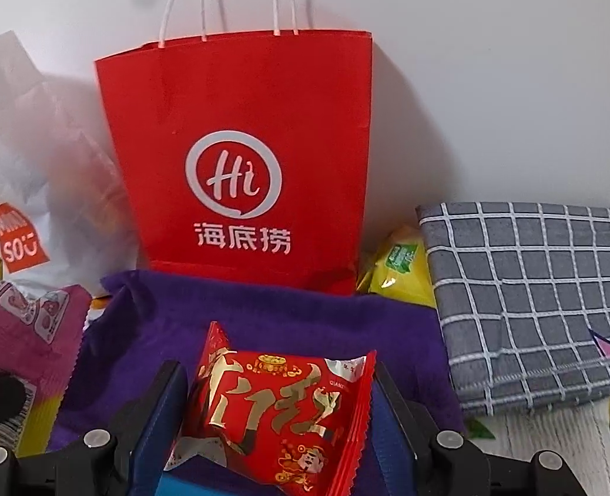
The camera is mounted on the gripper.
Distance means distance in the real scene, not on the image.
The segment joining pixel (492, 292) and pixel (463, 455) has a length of 31.1 cm.
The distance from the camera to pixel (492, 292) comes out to 33.1 cm.
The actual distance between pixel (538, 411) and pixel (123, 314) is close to 43.3 cm.
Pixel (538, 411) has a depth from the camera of 27.2 cm.
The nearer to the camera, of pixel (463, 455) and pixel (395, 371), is pixel (463, 455).
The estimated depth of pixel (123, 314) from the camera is 33.7 cm.
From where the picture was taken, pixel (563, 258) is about 34.7 cm away.
